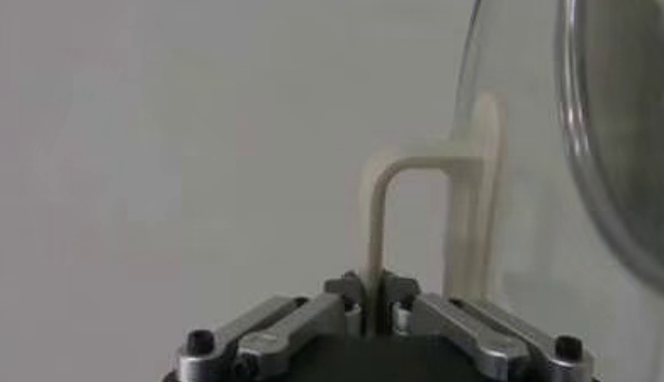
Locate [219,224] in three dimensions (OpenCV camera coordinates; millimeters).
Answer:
(-113, 33, 573)

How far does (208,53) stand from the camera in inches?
20.06

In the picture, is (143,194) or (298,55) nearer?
(298,55)

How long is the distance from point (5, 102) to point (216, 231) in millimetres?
238

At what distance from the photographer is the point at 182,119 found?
533 mm

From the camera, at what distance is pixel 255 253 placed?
0.585m

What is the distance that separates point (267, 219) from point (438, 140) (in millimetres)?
189

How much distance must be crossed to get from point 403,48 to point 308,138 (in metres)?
0.124

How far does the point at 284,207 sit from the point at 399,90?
6.44 inches

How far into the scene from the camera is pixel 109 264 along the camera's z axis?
591 mm

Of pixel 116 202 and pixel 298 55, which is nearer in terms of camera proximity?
pixel 298 55

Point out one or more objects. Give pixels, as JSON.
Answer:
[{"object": "clear glass lid", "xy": [523, 85]}]

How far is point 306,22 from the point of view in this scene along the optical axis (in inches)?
19.53

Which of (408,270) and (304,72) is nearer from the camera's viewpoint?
(304,72)

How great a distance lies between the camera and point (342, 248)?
574mm

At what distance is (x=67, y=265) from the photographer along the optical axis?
595 millimetres

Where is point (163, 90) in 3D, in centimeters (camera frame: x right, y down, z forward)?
(-15.8, -9.5, 52.4)

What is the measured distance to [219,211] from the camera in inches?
22.33
